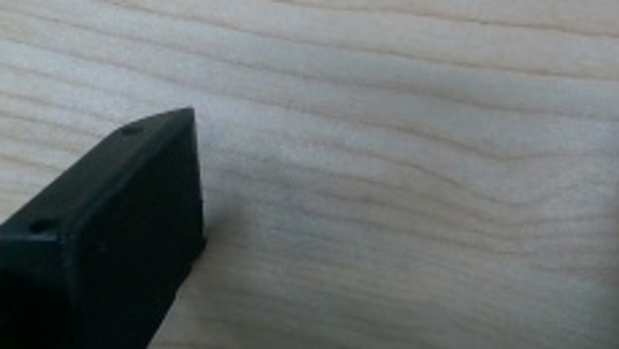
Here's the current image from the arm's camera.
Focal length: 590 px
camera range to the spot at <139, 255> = 7.5 centimetres.
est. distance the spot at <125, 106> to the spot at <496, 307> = 7.7 centimetres.
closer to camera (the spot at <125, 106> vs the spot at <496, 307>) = The spot at <496, 307>.
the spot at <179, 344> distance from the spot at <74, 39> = 6.6 centimetres.
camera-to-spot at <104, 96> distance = 11.8 centimetres.
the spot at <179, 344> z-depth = 9.9 centimetres.
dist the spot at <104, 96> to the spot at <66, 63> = 1.2 centimetres.
